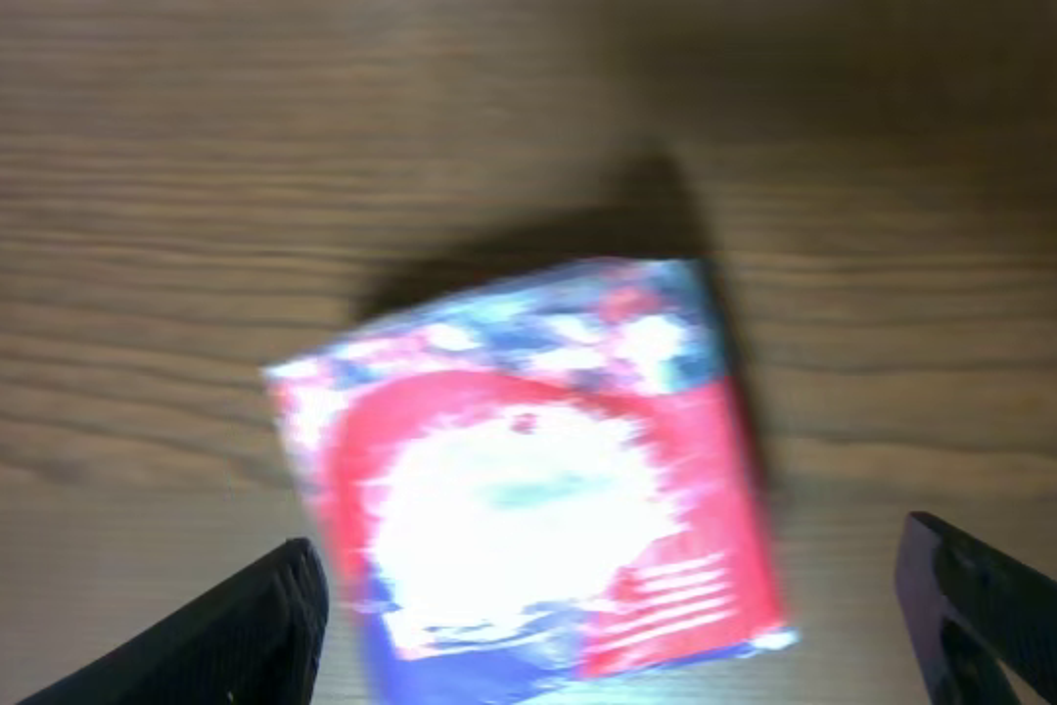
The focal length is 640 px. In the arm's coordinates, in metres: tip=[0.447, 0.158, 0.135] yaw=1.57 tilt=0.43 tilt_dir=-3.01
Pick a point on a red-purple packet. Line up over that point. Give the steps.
Red-purple packet: pixel (513, 437)
Spot straight below the gripper: (611, 472)
Gap right in the image ≈ -0.027 m
Gap up in the image ≈ 0.010 m
Image right, in the arm's axes = (cos(yaw), sin(yaw)) = (cos(1.57), sin(1.57)) = (0.001, 1.000)
Image up, in the arm's axes = (-sin(yaw), cos(yaw)) = (-1.000, 0.001)
Move = gap right * image right + gap up * image up = -0.027 * (0.001, 1.000) + 0.010 * (-1.000, 0.001) = (-0.010, -0.027) m
Goal = tip + move = (0.447, 0.158) + (-0.010, -0.027) = (0.437, 0.131) m
Distance to move = sqrt((-0.010)^2 + (-0.027)^2) = 0.029 m
Lined up to begin with (within 0.02 m)? 0.029 >= 0.02, so no
